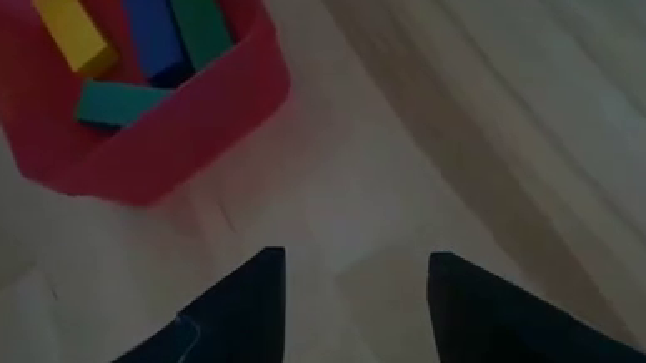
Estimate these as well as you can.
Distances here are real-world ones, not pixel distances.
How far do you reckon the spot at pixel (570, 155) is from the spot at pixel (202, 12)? Roughly 0.200 m.
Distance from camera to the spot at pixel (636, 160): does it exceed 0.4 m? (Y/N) N.
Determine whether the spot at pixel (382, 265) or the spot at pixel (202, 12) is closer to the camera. The spot at pixel (382, 265).
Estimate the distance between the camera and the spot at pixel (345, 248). Roughly 0.250 m.
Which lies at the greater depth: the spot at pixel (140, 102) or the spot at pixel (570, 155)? The spot at pixel (140, 102).
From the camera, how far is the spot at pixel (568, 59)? Roughly 0.253 m.
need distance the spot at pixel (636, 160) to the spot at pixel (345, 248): Roughly 0.131 m.
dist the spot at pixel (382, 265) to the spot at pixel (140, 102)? Roughly 0.154 m.
